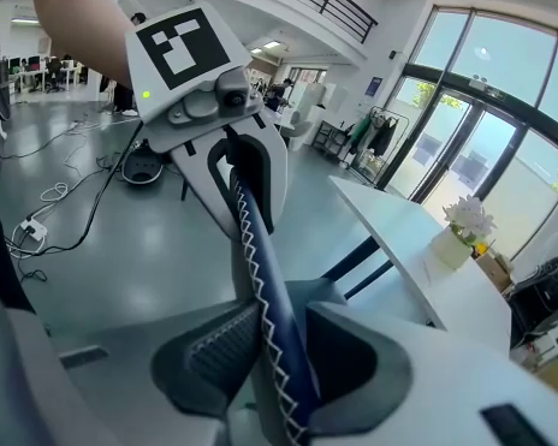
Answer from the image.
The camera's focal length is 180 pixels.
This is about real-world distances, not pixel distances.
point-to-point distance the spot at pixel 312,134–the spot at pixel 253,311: 503.4 cm
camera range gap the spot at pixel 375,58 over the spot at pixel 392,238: 244.0 cm
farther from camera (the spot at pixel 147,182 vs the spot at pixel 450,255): The spot at pixel 147,182
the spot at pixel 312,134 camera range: 443.0 cm
